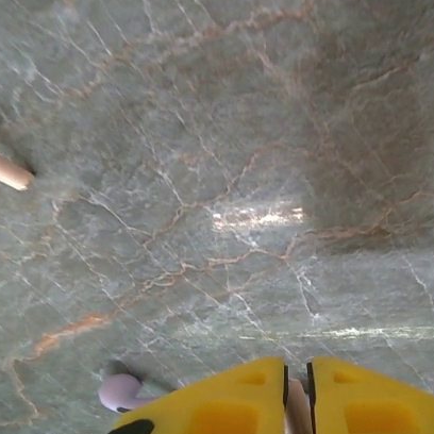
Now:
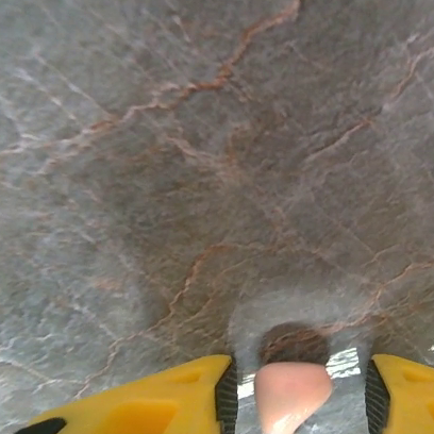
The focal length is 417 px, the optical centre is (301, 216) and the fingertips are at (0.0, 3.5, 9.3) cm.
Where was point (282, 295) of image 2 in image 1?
[313, 195]
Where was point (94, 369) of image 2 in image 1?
[161, 226]
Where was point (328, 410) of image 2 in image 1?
[330, 303]
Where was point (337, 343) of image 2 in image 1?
[348, 246]
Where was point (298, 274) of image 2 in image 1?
[329, 181]
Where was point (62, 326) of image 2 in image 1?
[146, 185]
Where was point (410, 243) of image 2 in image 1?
[421, 173]
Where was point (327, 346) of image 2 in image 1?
[339, 247]
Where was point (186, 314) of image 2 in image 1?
[238, 195]
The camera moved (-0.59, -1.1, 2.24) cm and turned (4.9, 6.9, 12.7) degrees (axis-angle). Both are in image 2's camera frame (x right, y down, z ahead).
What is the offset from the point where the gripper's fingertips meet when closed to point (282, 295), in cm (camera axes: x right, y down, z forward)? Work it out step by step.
Match in image 1: (313, 195)
Lens distortion: small
With the camera's turn undone = (313, 195) rotated by (-4.9, -6.9, -12.7) degrees = (262, 234)
Parallax in y = 234 - 295 = -61 px
Pixels from centre = 234 - 216 = 18 px
Depth = (focal length * move down - pixels from centre * move ahead) / parallax = (417 * (-1.1) - 18 * 2.24) / (-61) = (-458.7 - 40.32) / (-61) = -499.02 / (-61) = 8.2 cm
Right of the camera = (x - centre x) * depth / focal length = (282 - 301) * 8.2 / 417 = -0.4 cm
Down from the camera = (y - centre y) * depth / focal length = (295 - 216) * 8.2 / 417 = 1.6 cm
Offset = (right, down, depth) - fingertips = (-0.4, 1.6, 8.2) - (0.0, 3.5, 9.3) = (-0.4, -1.9, -1.1) cm
Between the fingers? no
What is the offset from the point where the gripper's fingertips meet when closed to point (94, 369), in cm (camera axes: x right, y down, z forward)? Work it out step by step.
Match in image 1: (161, 226)
Lens distortion: small
With the camera's turn undone = (161, 226) rotated by (-4.9, -6.9, -12.7) degrees = (111, 301)
Parallax in y = 301 - 369 = -68 px
Pixels from centre = 301 - 216 = 85 px
Depth = (focal length * move down - pixels from centre * move ahead) / parallax = (417 * (-1.1) - 85 * 2.24) / (-68) = (-458.7 - 190.4) / (-68) = -649.1 / (-68) = 9.5 cm
Right of the camera = (x - centre x) * depth / focal length = (94 - 301) * 9.5 / 417 = -4.7 cm
Down from the camera = (y - centre y) * depth / focal length = (369 - 216) * 9.5 / 417 = 3.5 cm
Offset = (right, down, depth) - fingertips = (-4.7, 3.5, 9.5) - (0.0, 3.5, 9.3) = (-4.7, 0.0, 0.2) cm
Between the fingers? maybe
